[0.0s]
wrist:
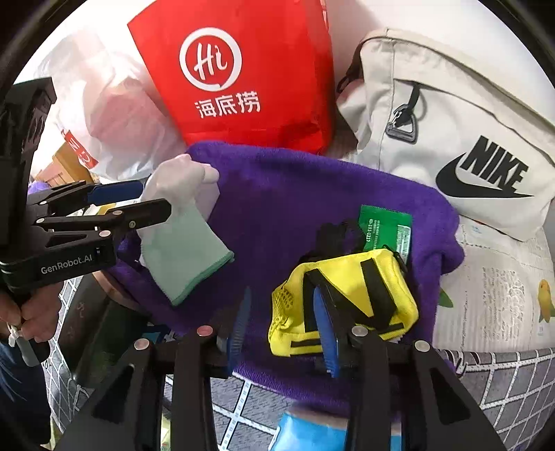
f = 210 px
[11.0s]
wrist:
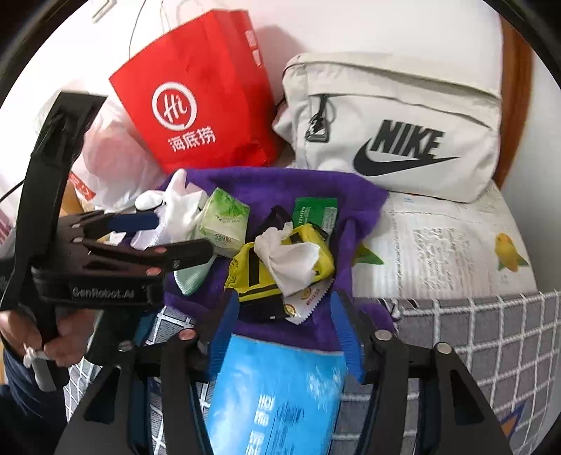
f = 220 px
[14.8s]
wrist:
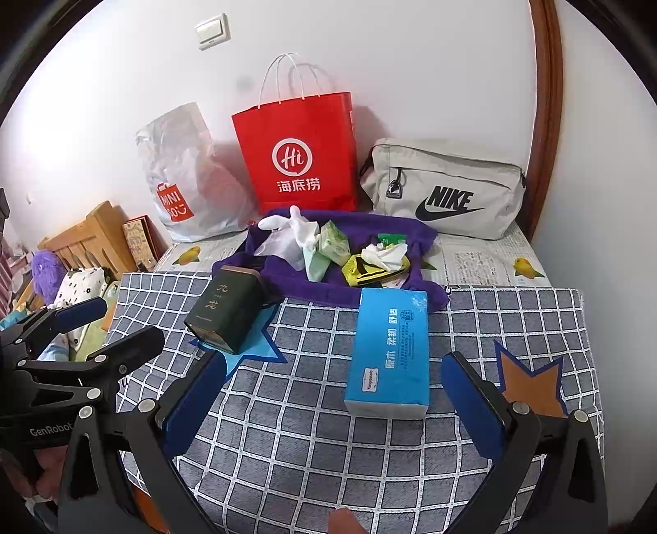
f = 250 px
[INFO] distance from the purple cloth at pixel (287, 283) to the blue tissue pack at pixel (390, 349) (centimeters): 20
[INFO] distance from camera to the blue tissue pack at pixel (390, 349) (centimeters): 26
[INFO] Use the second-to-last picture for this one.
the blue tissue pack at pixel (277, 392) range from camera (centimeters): 11
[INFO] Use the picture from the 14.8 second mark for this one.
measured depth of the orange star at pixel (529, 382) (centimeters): 25
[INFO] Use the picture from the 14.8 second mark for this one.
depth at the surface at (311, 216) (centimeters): 54
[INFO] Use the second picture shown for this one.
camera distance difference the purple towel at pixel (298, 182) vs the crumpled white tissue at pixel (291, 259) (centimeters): 11
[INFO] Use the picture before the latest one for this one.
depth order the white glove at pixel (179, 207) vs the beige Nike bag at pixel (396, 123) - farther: white glove
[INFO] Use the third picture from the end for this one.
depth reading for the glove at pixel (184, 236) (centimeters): 17
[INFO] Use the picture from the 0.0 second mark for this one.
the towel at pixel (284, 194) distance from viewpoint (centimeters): 24
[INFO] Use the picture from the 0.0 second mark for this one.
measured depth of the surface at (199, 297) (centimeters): 19
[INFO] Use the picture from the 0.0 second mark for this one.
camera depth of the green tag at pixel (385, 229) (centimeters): 19
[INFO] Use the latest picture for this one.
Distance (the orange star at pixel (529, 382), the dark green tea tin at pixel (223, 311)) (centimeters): 44
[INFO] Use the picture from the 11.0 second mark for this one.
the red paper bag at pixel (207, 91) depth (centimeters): 23
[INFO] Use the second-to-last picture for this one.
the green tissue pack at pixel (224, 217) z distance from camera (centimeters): 24
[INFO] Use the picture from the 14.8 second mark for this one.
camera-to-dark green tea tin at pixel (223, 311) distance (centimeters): 33
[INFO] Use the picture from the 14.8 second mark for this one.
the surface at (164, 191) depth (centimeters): 44
